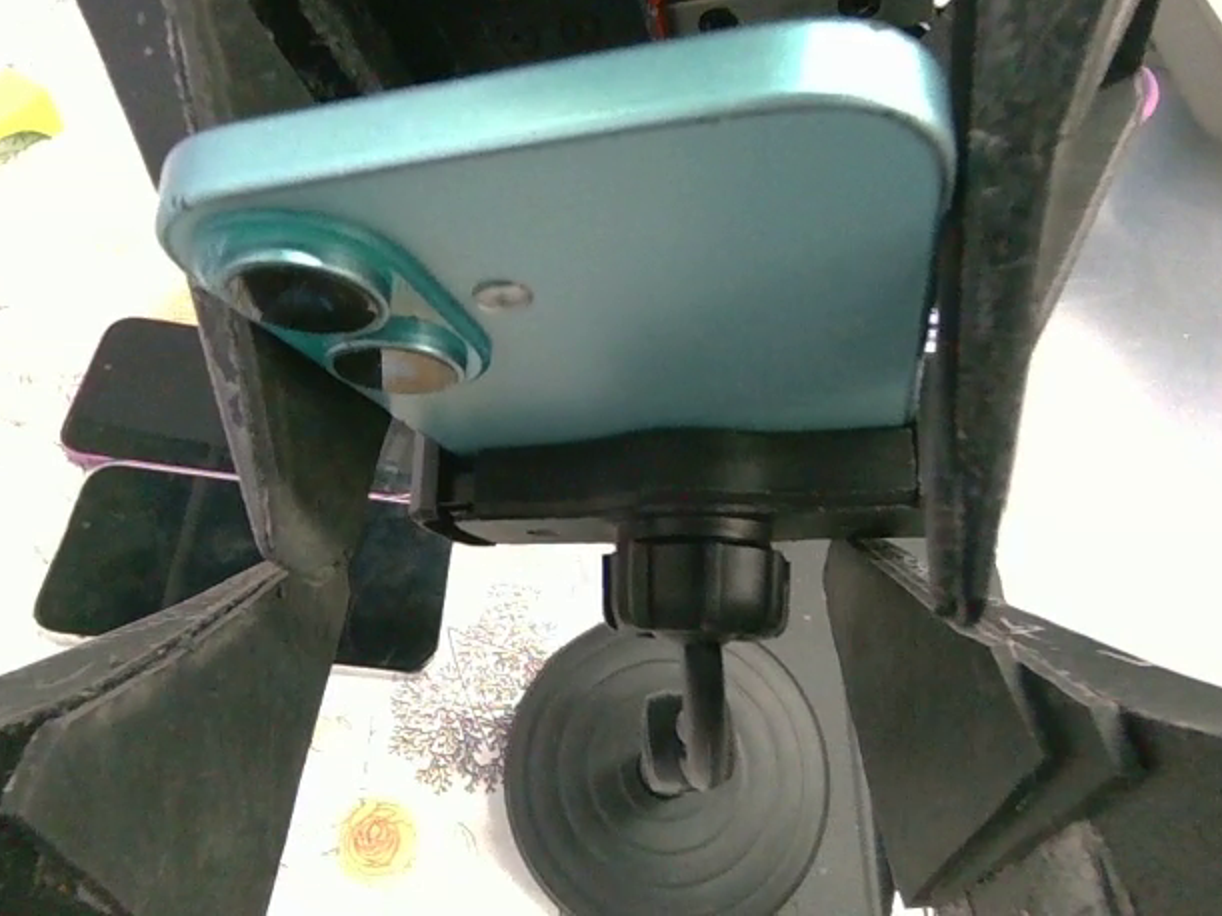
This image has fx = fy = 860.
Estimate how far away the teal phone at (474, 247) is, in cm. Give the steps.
Physical size ≈ 6.5 cm
Edges: (183, 267), (939, 217)
Size in the image = √((939 - 183)² + (267 - 217)²) = 758 px
Distance from the camera = focal length × physical size / size in the image = 860 × 6.5 / 758 = 7.4 cm
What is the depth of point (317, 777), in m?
0.301
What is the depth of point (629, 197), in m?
0.067
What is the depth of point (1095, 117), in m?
0.103
